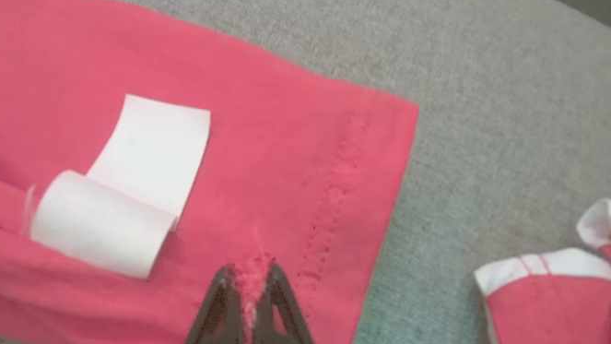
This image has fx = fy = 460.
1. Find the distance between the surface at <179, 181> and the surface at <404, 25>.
Best guess: 0.118 meters.
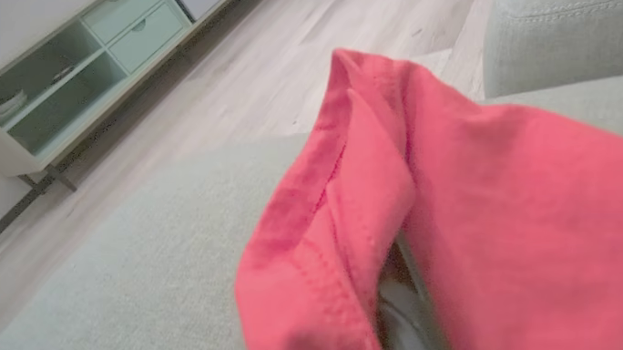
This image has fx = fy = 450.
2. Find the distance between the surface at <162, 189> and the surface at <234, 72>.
Best guess: 1.570 meters.
